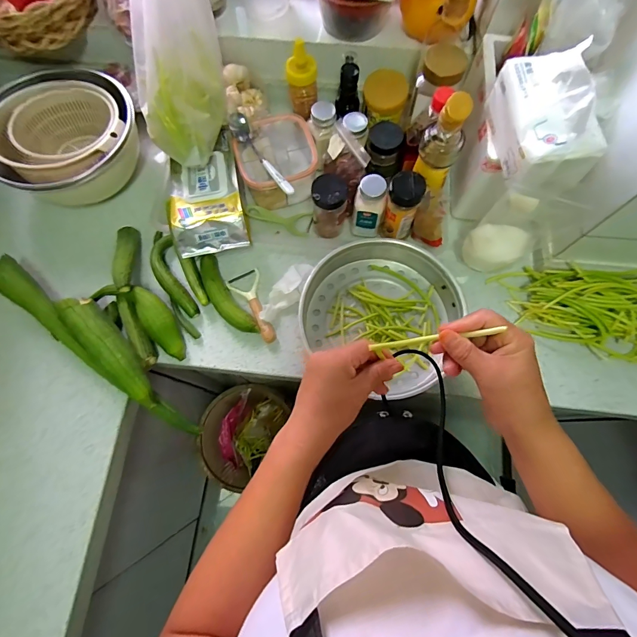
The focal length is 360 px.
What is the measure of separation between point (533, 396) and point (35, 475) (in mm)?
698

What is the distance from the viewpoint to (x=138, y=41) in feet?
1.731

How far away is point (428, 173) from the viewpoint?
560 mm

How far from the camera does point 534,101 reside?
0.459m

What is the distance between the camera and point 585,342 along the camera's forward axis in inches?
23.73

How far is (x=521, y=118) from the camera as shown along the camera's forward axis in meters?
0.464

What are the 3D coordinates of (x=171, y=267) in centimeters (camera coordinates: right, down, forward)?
(-26.9, -9.4, 66.7)

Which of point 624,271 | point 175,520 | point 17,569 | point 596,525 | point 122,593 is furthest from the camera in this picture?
point 175,520

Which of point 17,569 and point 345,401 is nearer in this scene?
point 345,401

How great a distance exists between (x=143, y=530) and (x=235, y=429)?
378mm

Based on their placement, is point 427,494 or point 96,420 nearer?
point 427,494

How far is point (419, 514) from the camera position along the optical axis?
0.301m

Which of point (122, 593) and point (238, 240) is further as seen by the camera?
point (122, 593)

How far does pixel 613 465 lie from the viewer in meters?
0.710

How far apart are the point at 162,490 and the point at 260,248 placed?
0.694m

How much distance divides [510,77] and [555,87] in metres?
0.062

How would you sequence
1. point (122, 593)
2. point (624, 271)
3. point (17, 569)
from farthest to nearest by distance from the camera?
point (122, 593) > point (624, 271) > point (17, 569)

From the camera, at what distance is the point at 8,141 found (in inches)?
23.56

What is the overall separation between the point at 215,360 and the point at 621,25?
771 mm

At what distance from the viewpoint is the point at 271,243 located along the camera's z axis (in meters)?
0.671

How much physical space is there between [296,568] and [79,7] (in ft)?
3.056

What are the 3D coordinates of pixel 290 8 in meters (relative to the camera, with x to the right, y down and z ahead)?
(-0.054, -0.591, 0.692)

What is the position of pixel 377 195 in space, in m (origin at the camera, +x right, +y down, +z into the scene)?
(0.094, -0.195, 0.576)
